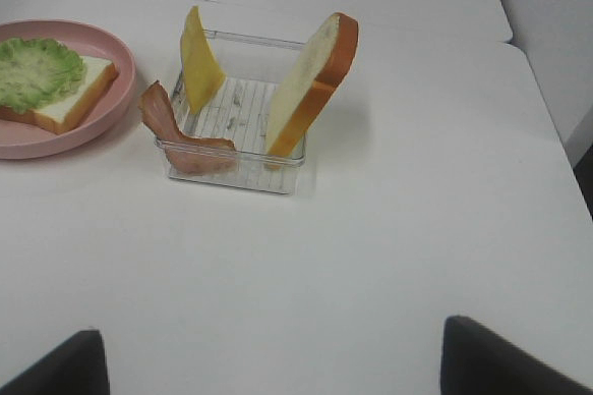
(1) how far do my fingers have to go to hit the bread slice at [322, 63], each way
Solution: 52 millimeters right; 48 millimeters up; 336 millimeters forward
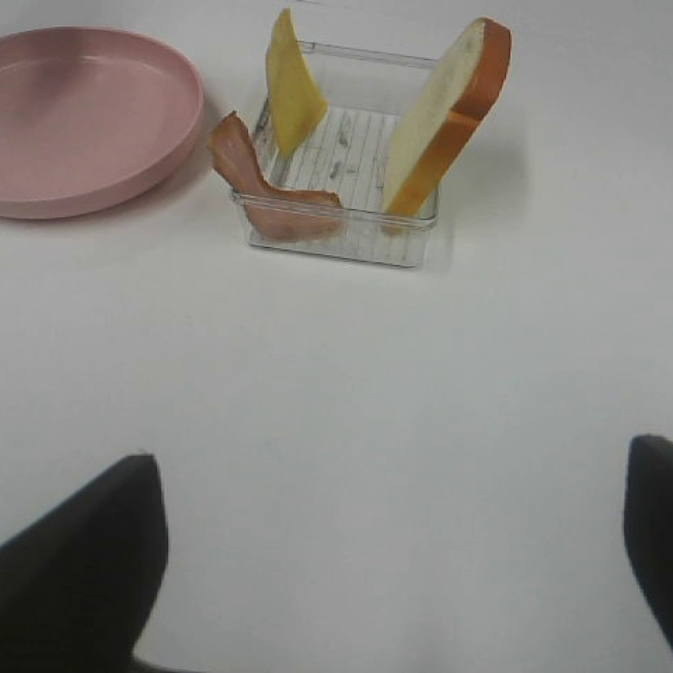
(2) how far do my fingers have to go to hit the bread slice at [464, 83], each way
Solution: 54 millimeters right; 50 millimeters up; 335 millimeters forward
